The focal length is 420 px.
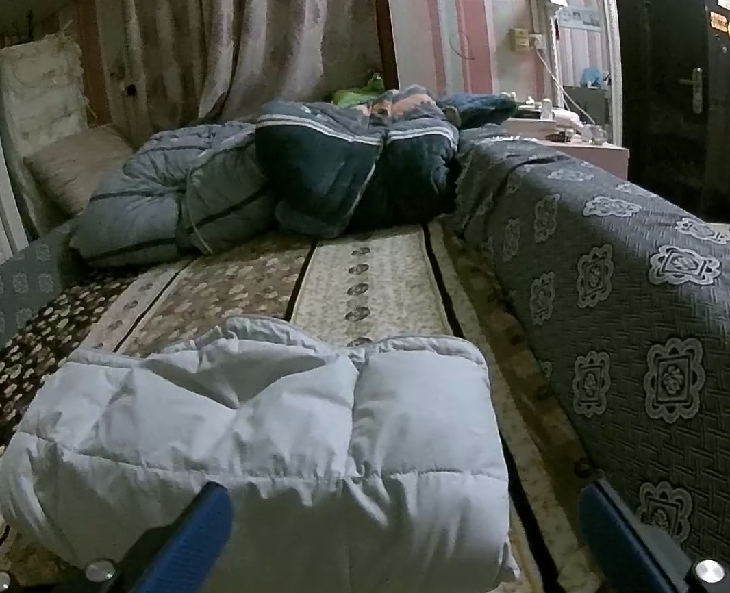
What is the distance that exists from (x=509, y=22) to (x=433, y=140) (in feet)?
4.338

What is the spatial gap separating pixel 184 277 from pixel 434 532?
108.0 centimetres

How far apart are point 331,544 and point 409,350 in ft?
0.617

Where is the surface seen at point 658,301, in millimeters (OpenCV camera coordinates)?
(262, -4, 312)

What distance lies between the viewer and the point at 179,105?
1.942 meters

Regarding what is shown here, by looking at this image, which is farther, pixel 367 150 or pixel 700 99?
pixel 700 99

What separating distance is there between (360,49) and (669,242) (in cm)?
206.3

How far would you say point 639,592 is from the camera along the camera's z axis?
60 millimetres

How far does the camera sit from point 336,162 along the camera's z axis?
1.121m

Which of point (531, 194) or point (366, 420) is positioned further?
point (531, 194)

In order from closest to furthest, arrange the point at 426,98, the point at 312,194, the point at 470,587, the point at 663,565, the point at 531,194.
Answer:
the point at 663,565 < the point at 470,587 < the point at 531,194 < the point at 312,194 < the point at 426,98

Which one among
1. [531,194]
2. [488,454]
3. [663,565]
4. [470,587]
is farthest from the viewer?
[531,194]

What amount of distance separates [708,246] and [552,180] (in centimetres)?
31.2

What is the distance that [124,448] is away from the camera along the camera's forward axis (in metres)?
0.310

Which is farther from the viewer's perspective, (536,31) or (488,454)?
(536,31)

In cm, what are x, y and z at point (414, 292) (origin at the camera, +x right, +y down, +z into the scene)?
(9.5, -0.9, 80.7)

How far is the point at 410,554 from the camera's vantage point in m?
0.238

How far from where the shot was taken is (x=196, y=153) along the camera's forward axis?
56.08 inches

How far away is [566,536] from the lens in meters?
0.308

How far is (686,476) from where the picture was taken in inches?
9.10

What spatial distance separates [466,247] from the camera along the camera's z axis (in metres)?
0.916

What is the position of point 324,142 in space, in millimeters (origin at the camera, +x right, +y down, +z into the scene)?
(-119, -433, 1126)

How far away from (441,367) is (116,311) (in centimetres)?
100.8
